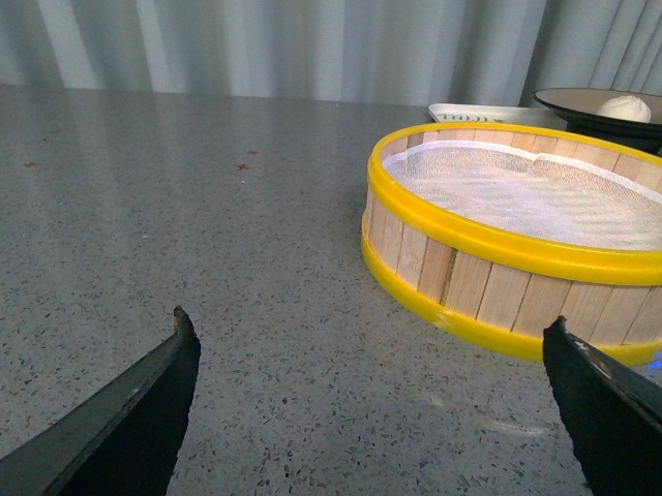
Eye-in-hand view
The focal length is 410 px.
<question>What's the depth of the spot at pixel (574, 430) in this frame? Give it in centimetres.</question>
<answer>Estimated at 8.8 centimetres.</answer>
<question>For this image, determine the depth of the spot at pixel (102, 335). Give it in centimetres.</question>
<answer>Roughly 21.4 centimetres.</answer>
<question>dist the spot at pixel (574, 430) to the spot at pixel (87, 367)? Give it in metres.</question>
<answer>About 0.201 metres, straight-line.</answer>
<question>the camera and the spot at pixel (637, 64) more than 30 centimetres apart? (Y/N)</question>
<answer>Y</answer>
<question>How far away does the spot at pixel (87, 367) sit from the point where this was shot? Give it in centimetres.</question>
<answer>Depth: 19.6 centimetres.</answer>
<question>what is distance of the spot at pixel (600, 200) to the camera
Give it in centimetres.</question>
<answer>Roughly 32.4 centimetres.</answer>
